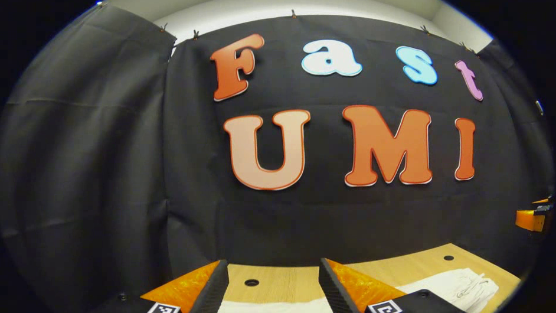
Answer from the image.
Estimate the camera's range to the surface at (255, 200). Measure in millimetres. Roughly 706 millimetres from the viewpoint.
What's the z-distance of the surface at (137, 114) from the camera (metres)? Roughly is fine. Close to 0.57 metres.
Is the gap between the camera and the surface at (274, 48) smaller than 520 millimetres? No
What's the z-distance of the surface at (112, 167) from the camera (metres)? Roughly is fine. Roughly 0.46 metres from the viewpoint.
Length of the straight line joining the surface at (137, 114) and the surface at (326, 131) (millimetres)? That's roughly 730 millimetres.
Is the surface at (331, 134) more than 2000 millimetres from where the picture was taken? No
